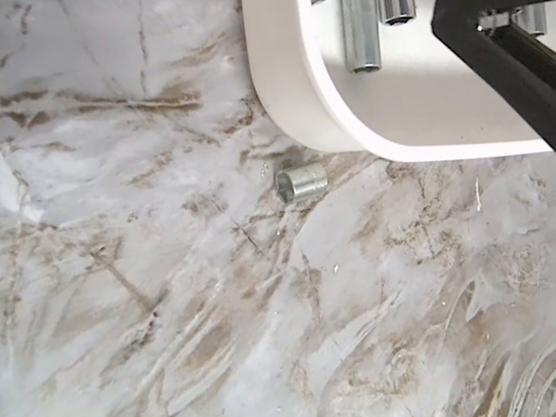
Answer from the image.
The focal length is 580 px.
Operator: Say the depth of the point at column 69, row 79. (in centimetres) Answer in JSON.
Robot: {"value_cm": 21.9}
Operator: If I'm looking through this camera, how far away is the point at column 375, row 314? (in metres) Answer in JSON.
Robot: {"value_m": 0.290}
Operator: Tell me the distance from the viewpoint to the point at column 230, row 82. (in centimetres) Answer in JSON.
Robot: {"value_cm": 25.3}
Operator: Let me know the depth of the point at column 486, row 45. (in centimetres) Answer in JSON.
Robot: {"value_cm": 17.7}
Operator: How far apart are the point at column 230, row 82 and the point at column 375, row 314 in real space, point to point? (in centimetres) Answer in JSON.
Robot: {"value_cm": 12.8}
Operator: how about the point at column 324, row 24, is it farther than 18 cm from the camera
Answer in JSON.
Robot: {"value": true}
